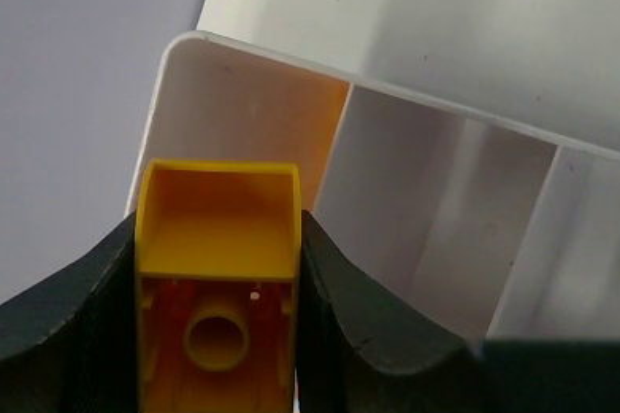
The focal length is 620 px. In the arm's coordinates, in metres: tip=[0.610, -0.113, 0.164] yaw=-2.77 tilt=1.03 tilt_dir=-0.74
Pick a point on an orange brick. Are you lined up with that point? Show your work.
Orange brick: at (216, 232)
Spot straight below the gripper: (390, 198)
Offset right in the picture ≈ 0.014 m (measured parallel to the ground, though from here the point appears left of the landing spot)
Offset up in the picture ≈ 0.001 m
Picture right, in the arm's axes = (cos(yaw), sin(yaw)) = (cos(-2.77), sin(-2.77)) = (-0.932, -0.363)
Picture up, in the arm's axes = (-sin(yaw), cos(yaw)) = (0.363, -0.932)
Move = offset right × picture right + offset up × picture up = 0.014 × (-0.932, -0.363) + 0.001 × (0.363, -0.932) = (-0.013, -0.006) m
Goal = tip + move = (0.610, -0.113) + (-0.013, -0.006) = (0.597, -0.119) m
Distance to move = √((-0.013)² + (-0.006)²) = 0.014 m
Lined up (within 0.02 m)? 0.014 < 0.02, so yes
